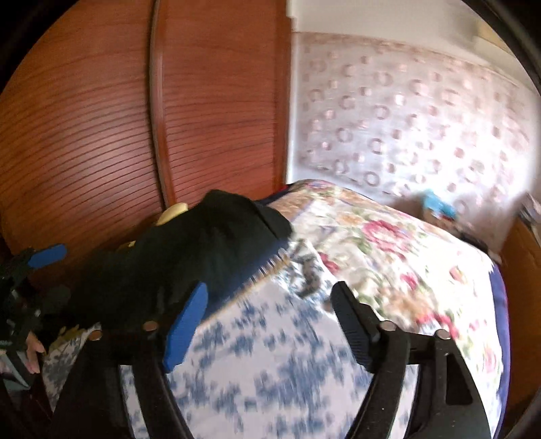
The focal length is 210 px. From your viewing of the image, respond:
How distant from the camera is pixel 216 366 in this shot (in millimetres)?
302

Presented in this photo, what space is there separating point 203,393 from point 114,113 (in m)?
0.733

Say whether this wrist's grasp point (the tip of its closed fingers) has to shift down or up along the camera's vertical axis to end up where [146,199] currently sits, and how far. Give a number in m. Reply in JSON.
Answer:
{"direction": "up", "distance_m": 0.152}

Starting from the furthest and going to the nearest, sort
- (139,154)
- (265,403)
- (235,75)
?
(235,75)
(139,154)
(265,403)

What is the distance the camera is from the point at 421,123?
121.9 cm

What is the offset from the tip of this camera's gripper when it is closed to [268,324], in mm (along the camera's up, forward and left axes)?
(-143, 253, -2)

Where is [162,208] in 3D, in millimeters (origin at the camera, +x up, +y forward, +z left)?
(87, 745, 400)

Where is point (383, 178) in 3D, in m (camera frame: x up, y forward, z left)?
(0.473, 1.667, -1.051)

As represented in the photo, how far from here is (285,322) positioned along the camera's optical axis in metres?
0.389

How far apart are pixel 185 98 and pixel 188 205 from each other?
0.435 metres

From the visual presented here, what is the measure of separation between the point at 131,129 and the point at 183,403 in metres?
0.722

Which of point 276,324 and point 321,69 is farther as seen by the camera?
point 321,69

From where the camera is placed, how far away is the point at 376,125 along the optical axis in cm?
149.4

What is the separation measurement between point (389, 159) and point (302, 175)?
3.079 ft

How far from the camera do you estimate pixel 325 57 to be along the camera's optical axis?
141.1 cm

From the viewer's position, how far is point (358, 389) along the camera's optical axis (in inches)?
10.48

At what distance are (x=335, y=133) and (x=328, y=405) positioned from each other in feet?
6.577

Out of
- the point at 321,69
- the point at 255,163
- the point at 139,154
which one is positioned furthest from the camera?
the point at 321,69

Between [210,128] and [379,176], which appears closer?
[210,128]

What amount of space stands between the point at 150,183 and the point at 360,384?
0.822 metres

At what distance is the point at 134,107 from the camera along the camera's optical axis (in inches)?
19.03

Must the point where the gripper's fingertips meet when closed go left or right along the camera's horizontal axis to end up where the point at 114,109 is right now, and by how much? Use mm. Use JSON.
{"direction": "left", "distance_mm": 457}

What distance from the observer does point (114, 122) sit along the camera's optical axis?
0.455 metres

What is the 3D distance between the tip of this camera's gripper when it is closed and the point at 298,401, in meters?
0.272

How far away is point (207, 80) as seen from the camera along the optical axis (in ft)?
2.108

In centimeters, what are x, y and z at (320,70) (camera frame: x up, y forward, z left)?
(150.3, 151.9, -49.5)

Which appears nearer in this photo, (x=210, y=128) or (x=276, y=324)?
(x=276, y=324)
